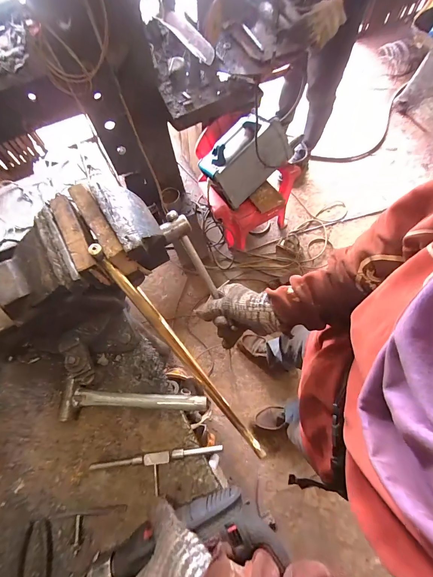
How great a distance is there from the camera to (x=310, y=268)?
147.0cm

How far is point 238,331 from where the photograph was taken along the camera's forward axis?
54.2 cm

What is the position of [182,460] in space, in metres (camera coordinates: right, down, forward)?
(-0.053, 0.273, 0.463)

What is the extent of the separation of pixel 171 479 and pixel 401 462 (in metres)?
0.356

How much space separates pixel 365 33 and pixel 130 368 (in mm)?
2443

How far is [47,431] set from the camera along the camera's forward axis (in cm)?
49.0

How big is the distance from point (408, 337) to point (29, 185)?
145.0cm

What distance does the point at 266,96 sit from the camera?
147.3 centimetres

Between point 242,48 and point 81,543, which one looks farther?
point 242,48

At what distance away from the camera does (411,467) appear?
0.230m

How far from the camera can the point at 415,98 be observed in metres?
1.636

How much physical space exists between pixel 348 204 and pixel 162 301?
1110 millimetres

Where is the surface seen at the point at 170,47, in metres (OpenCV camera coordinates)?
(-0.154, -0.802, 0.969)

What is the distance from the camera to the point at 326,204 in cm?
159.3

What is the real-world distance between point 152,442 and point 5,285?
0.325m

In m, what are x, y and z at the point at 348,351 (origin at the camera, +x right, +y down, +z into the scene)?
(0.200, 0.096, 0.444)

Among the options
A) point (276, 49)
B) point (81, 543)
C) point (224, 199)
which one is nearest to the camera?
point (81, 543)

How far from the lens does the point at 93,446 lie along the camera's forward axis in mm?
480

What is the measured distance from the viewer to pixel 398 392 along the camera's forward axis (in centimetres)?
23.8

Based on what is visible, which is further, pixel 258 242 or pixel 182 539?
pixel 258 242

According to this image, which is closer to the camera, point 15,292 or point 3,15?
point 15,292

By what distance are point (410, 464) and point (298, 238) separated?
1379 millimetres

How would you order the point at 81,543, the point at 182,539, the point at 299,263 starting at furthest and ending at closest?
the point at 299,263 > the point at 81,543 > the point at 182,539
